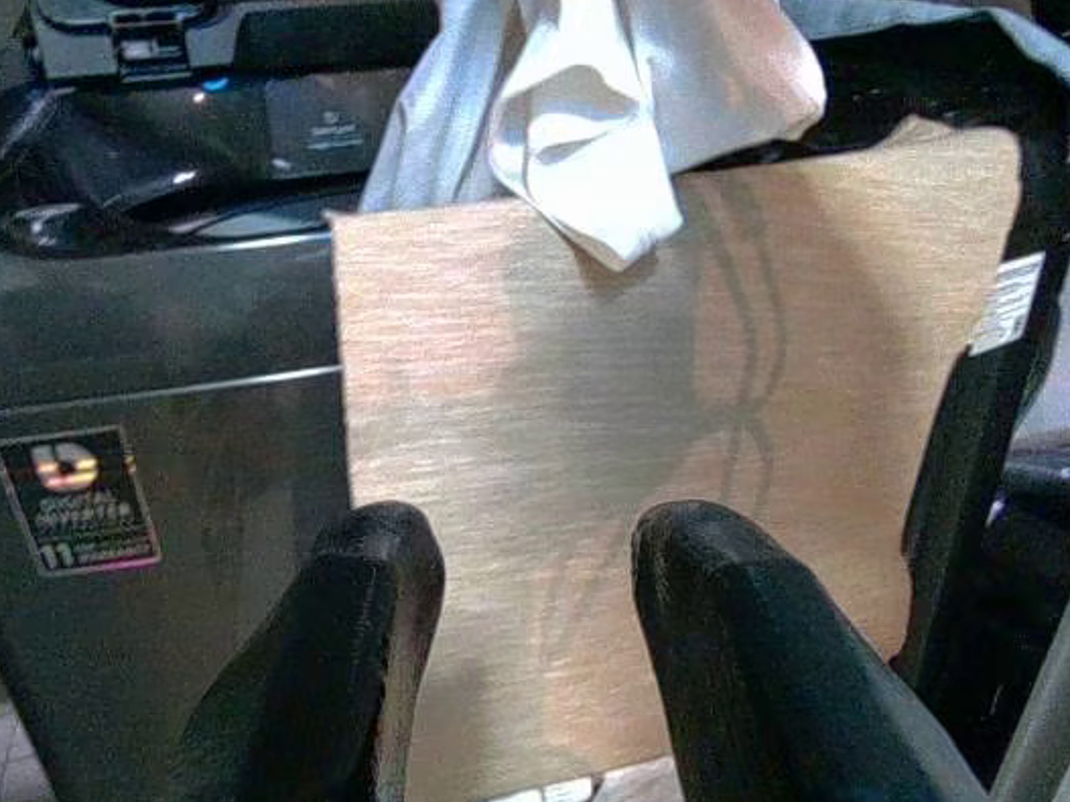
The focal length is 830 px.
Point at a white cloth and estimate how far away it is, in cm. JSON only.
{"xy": [567, 88], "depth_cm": 28.8}
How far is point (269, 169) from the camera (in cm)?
64.7
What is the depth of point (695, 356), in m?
0.342
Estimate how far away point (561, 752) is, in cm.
41.2
